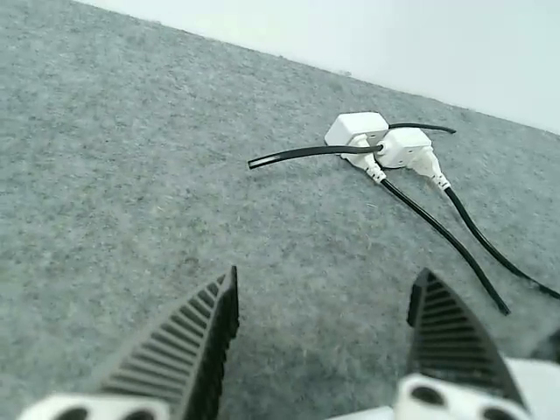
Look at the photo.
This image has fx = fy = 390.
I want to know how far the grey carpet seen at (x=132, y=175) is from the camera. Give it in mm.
About 242 mm.

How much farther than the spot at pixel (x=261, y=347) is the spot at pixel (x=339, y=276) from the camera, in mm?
About 48 mm.

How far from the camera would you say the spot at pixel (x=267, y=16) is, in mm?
About 397 mm.

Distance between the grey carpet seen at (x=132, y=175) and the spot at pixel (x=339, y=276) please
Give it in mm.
About 141 mm.

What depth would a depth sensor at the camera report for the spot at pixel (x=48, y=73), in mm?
About 279 mm.

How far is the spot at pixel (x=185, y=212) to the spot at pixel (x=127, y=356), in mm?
About 157 mm.

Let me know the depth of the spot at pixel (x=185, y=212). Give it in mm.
About 236 mm.

